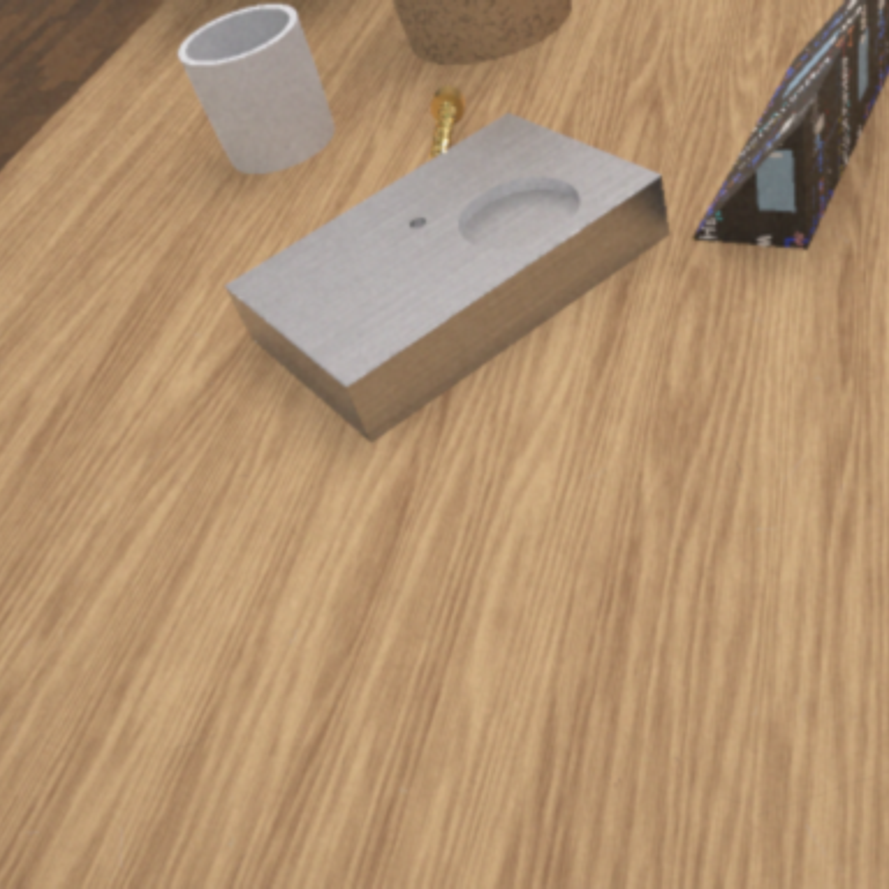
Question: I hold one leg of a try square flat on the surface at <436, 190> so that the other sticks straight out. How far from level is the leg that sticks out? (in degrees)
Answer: 90

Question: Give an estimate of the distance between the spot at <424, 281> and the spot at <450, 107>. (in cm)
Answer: 15

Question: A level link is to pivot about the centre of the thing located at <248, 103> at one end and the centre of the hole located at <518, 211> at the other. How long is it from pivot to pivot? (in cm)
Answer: 18

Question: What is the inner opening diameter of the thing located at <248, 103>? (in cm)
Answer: 5

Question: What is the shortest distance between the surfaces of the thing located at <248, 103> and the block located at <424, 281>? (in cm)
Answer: 10

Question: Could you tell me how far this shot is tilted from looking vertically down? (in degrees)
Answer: 48

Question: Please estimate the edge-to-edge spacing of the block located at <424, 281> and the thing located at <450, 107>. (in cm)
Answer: 2

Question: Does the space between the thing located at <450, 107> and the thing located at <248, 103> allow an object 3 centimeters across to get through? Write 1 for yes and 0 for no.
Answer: 1

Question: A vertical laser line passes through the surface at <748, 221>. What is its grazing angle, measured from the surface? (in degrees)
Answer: 0

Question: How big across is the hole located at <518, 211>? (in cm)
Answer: 4

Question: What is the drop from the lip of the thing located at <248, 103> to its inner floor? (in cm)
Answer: 5

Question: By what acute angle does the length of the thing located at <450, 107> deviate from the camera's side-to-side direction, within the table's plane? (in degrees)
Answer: 85

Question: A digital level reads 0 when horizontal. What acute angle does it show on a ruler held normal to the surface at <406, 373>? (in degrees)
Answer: 0

